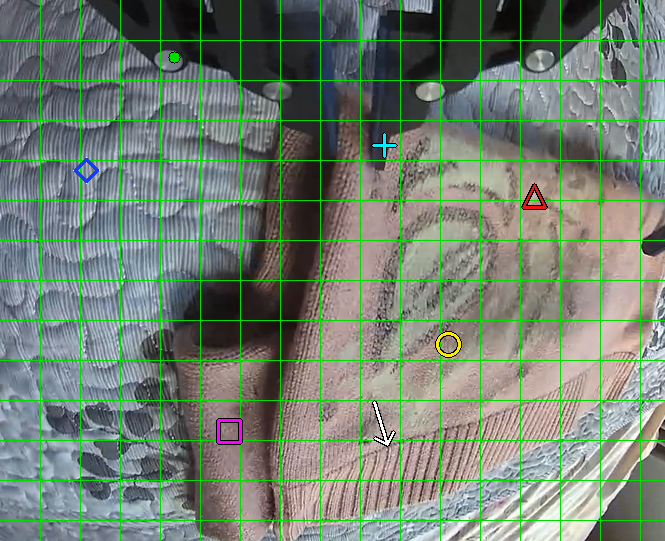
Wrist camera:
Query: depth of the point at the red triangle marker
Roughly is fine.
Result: Its depth is about 184 millimeters.
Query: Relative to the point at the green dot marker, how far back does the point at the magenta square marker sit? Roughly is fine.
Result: Estimated 86 millimeters.
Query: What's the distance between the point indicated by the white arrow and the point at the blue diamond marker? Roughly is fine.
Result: The distance is about 210 millimeters.
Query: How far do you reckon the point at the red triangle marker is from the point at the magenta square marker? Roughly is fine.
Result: They're about 209 millimeters apart.
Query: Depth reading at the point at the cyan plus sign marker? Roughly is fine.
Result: Its depth is about 104 millimeters.
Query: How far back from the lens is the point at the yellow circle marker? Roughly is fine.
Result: Roughly 184 millimeters from the viewpoint.
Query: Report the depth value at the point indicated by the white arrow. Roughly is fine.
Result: It's roughly 196 millimeters from the lens.
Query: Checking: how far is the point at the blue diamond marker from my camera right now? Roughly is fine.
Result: About 107 millimeters from the camera.
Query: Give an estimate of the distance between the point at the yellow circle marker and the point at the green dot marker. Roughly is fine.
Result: Somewhere around 180 millimeters.
